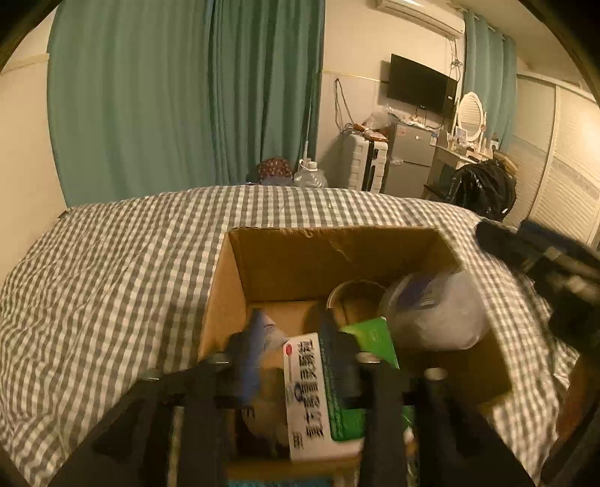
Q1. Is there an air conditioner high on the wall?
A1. Yes, a white air conditioner is mounted near the ceiling.

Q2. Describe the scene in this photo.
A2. An open cardboard box holding several items sits on a bed with a checked cover, with dark gripper parts in the foreground. Behind the bed are green curtains, a suitcase, a small grey cabinet and a dark screen on the wall. To the right are an oval mirror on a table, a black plastic bag and white louvered doors.

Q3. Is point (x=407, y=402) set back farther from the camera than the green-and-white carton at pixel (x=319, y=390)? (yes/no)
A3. no

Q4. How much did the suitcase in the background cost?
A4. The photo can't show that.

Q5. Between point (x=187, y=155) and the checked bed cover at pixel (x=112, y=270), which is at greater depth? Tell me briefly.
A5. Point (x=187, y=155) sits farther back.

